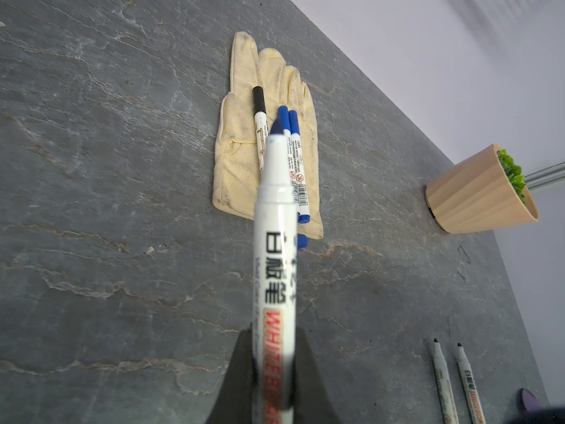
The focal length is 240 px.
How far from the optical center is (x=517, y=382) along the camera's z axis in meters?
0.453

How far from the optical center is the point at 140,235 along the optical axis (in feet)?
0.556

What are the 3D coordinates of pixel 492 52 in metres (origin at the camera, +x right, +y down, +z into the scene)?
(0.423, -0.304, 0.509)

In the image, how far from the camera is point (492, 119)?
613mm

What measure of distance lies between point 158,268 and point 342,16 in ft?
1.791

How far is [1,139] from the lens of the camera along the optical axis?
0.457 ft

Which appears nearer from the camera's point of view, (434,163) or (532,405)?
(532,405)

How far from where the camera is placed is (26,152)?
145 millimetres

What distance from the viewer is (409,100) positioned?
588 millimetres

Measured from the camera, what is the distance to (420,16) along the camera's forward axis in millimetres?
473

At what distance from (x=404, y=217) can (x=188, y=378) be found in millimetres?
384

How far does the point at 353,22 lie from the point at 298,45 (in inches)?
6.22

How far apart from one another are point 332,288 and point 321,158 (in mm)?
163

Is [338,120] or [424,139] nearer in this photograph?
[338,120]

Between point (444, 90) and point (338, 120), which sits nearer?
point (338, 120)

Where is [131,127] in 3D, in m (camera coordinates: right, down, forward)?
(-0.128, -0.067, 0.192)

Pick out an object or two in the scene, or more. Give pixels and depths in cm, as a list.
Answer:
- uncapped pen (275, 235): 6.4 cm

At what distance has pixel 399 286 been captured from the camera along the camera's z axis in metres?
0.340
